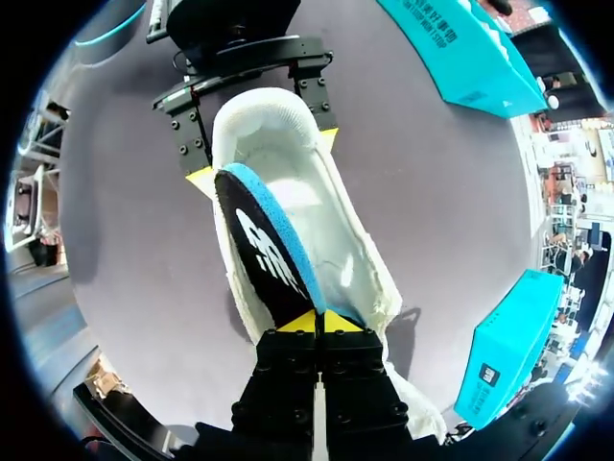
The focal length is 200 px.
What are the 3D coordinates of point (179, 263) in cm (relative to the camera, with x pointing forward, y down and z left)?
(16.4, 2.7, 14.0)

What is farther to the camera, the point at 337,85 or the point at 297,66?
the point at 337,85

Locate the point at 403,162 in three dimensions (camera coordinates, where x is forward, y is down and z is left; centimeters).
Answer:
(20.8, -8.5, -9.5)

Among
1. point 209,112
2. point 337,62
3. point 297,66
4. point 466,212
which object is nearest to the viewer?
point 297,66

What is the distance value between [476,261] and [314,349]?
31.4cm

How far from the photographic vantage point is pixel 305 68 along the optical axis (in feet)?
0.338

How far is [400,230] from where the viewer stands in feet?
0.703

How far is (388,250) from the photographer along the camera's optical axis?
21.3cm

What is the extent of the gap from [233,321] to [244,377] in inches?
3.32

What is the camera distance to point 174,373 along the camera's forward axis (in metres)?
0.165

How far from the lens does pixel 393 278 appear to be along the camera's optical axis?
218 mm

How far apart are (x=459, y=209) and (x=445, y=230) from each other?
4.3cm

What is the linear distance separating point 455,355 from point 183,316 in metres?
0.443

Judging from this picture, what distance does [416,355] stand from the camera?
244 mm

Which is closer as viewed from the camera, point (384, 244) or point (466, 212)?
point (384, 244)

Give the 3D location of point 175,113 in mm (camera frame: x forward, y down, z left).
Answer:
(92, -84, 100)

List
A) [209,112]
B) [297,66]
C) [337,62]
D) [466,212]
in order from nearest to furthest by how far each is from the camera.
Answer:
[297,66] → [209,112] → [337,62] → [466,212]

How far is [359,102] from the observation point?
19.0cm

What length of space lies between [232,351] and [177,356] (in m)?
0.080

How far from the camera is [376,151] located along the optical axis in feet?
0.655

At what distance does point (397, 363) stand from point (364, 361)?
23.4 cm

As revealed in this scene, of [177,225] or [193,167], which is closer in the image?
[193,167]

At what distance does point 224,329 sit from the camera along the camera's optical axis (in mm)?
180
